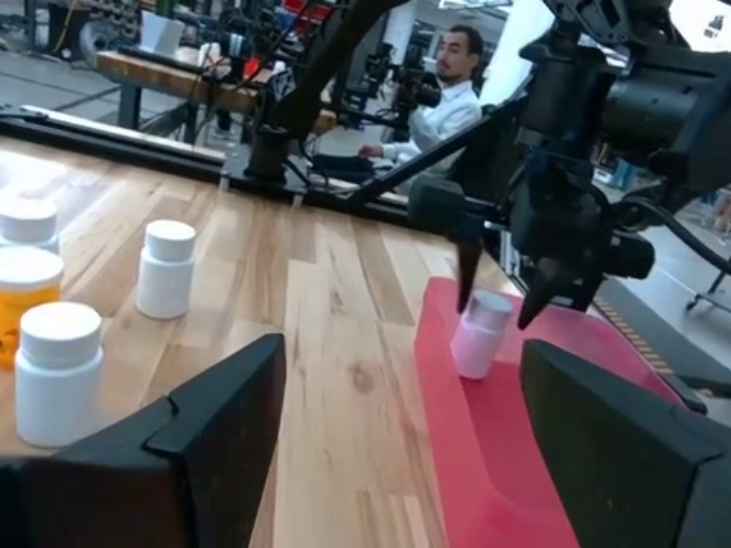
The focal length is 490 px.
the surface at (456, 495) or the surface at (113, 340) nearer to camera In the comparison between the surface at (456, 495) and the surface at (113, 340), the closer to the camera is the surface at (456, 495).
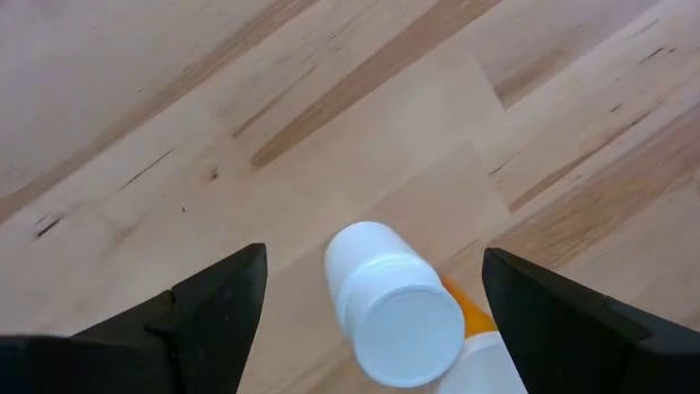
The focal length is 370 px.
the surface at (299, 318) or the surface at (120, 169) nearer to camera In the comparison between the surface at (299, 318) and the surface at (120, 169), the closer to the camera is the surface at (120, 169).
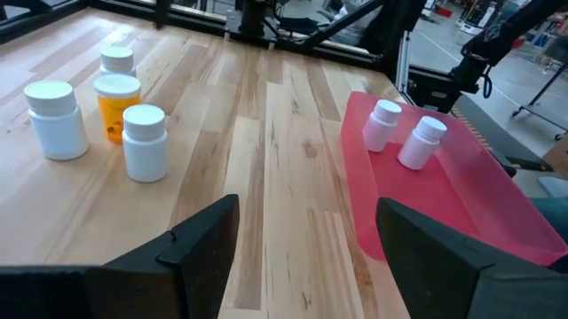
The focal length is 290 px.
the surface at (49, 230) or the surface at (231, 213) nearer to camera In the comparison between the surface at (49, 230) and the surface at (231, 213), the closer to the camera is the surface at (231, 213).
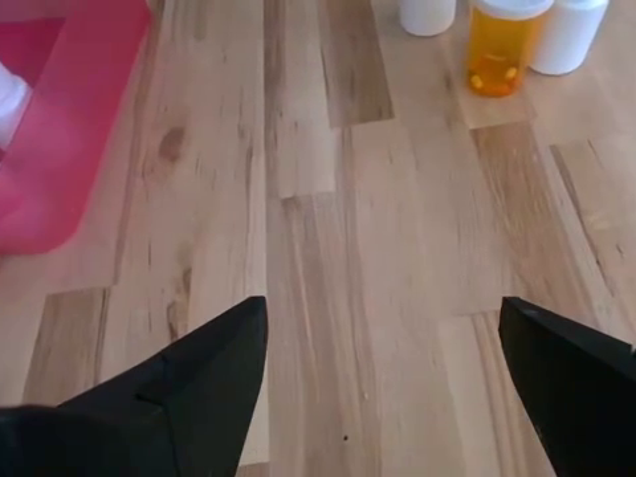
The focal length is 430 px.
the surface at (29, 337) or the surface at (606, 277) nearer to camera In the comparison between the surface at (29, 337) and the surface at (606, 277), the closer to the camera is the surface at (606, 277).
